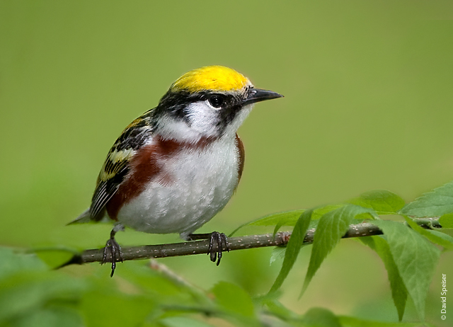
The camera depth at the spot at (194, 186) is 22.9 centimetres.
Between the bird seen at (178, 161) and the spot at (402, 248), the one that lies farther from the camera is the bird seen at (178, 161).
Measured in 3D, the distance from the bird seen at (178, 161) to the spot at (219, 124) is 1.8 centimetres.
